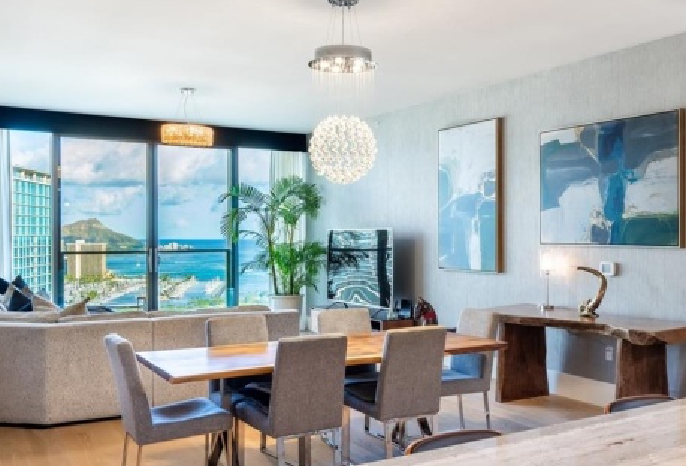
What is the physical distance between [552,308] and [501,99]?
201 centimetres

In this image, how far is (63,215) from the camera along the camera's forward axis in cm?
897

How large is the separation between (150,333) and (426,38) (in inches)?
112

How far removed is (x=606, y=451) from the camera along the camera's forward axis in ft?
5.40

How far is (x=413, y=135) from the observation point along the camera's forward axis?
25.4ft

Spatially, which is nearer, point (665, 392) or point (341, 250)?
point (665, 392)

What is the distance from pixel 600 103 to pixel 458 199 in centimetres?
187

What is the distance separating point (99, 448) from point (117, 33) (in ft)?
9.14

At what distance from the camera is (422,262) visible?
7.60 metres

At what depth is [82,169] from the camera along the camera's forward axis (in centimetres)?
900

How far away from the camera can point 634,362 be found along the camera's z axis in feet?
15.2

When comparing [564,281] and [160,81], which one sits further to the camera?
[160,81]

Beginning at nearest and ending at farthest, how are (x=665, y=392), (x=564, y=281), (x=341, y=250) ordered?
(x=665, y=392) → (x=564, y=281) → (x=341, y=250)

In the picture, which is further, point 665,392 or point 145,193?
point 145,193

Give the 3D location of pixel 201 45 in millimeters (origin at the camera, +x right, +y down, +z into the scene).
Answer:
(-1033, -1384, 5493)

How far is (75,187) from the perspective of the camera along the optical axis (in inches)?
354

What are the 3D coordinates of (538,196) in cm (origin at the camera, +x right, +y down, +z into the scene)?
(167, -31, 602)

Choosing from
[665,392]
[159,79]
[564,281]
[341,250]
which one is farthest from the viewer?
[341,250]

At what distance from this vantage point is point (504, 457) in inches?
63.9

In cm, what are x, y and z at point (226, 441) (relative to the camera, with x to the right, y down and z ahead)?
(-62, 113, 397)

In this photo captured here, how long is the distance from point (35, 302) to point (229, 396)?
3.26 m

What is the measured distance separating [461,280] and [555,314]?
5.86 ft

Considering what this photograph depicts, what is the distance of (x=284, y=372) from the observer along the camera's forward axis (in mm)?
3416
